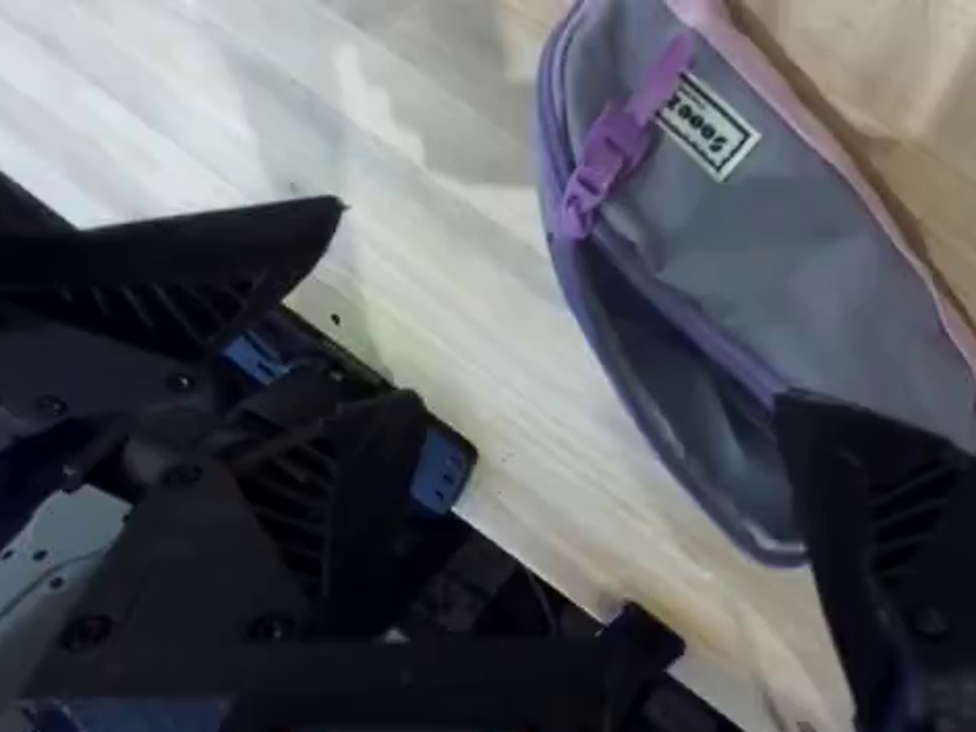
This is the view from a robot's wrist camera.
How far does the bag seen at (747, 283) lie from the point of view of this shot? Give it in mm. 242 millimeters from the camera.
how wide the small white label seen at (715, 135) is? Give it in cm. I'd say 2 centimeters.
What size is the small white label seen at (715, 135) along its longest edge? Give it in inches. Best guess, 1 inch.
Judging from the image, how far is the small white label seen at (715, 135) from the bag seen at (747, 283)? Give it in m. It comes to 0.05 meters.
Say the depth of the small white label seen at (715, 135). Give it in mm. Estimated at 238 millimeters.
